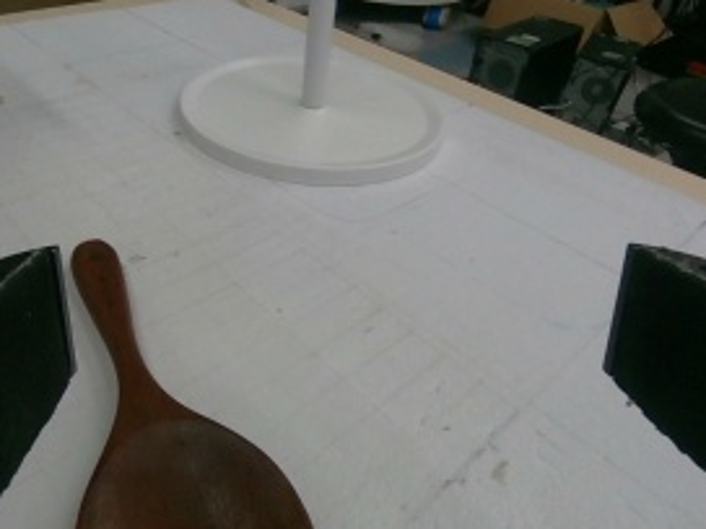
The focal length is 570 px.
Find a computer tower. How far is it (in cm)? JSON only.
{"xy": [603, 60], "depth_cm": 155.8}
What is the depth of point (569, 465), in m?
0.221
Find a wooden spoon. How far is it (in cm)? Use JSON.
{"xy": [190, 493], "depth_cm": 18.4}
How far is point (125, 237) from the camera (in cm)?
31.6
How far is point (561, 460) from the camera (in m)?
0.223
